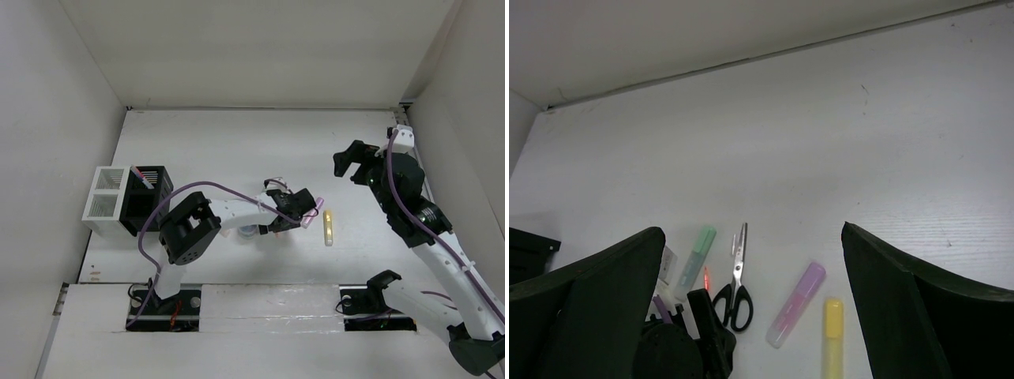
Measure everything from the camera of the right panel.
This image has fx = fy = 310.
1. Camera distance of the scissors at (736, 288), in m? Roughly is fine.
I'd say 0.45 m.
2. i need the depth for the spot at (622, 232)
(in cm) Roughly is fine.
Approximately 57 cm.
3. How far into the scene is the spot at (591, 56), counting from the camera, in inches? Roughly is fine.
Estimated at 27 in.
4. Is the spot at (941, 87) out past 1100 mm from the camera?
no
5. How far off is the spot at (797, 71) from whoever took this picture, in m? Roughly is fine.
0.58 m.
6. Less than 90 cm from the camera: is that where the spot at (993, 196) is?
yes
